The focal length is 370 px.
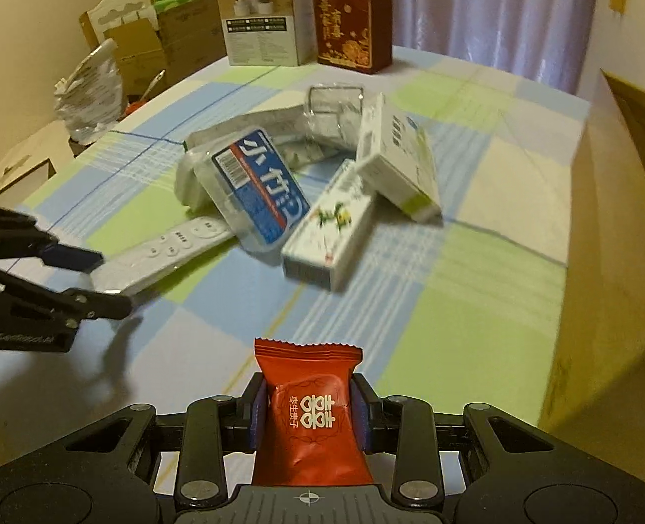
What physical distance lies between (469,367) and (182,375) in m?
0.18

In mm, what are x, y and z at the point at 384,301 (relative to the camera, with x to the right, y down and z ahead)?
(41, 26, 244)

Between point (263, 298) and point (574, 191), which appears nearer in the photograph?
point (263, 298)

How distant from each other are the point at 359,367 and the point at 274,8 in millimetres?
533

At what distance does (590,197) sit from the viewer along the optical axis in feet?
0.75

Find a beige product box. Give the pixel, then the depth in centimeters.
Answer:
(265, 18), 49.2 centimeters

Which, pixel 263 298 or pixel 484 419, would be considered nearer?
pixel 484 419

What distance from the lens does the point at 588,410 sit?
0.406ft

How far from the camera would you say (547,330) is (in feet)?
0.72

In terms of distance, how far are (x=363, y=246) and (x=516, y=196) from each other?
0.16m

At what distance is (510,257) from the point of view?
0.871ft

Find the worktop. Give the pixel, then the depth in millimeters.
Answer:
(459, 327), 227 millimeters

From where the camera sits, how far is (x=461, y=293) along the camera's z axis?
0.803 ft

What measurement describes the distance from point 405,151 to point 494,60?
4.324 feet

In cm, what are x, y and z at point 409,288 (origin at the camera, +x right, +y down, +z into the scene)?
(5.9, 1.8, 25.0)

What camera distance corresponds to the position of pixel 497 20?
1079 mm

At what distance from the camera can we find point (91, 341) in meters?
0.23

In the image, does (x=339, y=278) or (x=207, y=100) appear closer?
(x=339, y=278)

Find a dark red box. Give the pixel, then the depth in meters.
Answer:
(349, 23), 0.463 meters

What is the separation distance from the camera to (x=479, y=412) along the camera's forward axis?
0.273 feet
